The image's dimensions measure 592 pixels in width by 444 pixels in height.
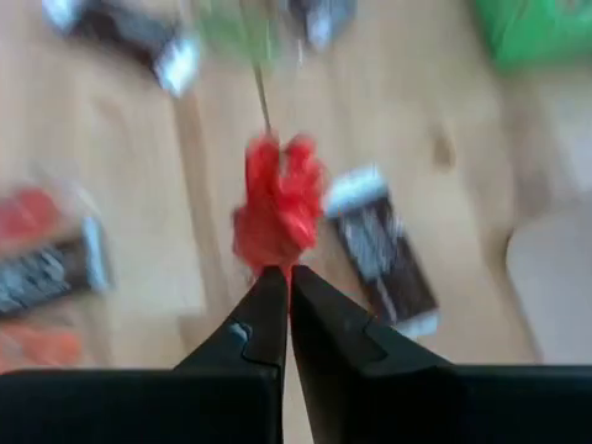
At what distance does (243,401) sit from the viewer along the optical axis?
35mm

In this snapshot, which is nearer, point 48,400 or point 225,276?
point 48,400

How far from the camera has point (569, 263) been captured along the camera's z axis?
0.642ft

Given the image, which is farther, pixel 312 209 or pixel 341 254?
pixel 341 254

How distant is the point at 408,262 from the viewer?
0.185m

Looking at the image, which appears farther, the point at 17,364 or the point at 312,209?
the point at 17,364

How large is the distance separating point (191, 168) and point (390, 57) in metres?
0.119

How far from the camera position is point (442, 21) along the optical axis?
0.730 ft

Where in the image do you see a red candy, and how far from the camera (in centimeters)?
(278, 212), 11.4 centimeters

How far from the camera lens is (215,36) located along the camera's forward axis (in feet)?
0.673

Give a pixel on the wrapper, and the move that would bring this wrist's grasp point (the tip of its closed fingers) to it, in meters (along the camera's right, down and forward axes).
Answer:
(279,257), offset (-0.005, -0.008, 0.008)

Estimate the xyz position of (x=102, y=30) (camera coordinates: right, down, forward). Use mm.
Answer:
(-97, -97, 193)

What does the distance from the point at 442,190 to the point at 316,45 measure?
97 millimetres

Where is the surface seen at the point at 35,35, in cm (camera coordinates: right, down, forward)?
(-13.6, -9.8, 19.5)

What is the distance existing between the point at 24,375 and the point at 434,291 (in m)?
0.181

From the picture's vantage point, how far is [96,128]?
189mm

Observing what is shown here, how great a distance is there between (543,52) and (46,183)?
24.3 centimetres

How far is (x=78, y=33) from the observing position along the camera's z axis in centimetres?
19.1

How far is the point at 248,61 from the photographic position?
20.5 cm
